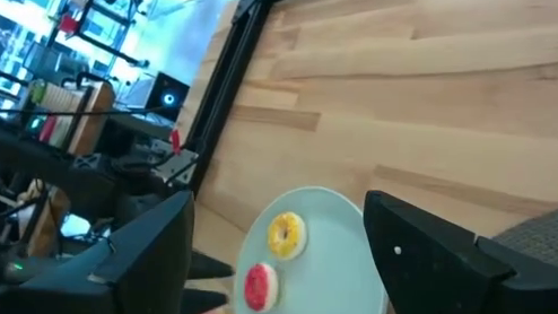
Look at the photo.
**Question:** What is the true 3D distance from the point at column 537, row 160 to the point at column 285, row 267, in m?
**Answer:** 0.239m

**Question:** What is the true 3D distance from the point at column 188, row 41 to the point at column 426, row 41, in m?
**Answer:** 3.104m

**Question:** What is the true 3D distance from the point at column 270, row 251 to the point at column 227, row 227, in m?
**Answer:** 0.108m

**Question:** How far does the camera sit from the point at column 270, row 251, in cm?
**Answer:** 40.0cm

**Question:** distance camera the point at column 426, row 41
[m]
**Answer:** 0.363m

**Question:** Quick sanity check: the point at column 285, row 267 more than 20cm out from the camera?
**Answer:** yes

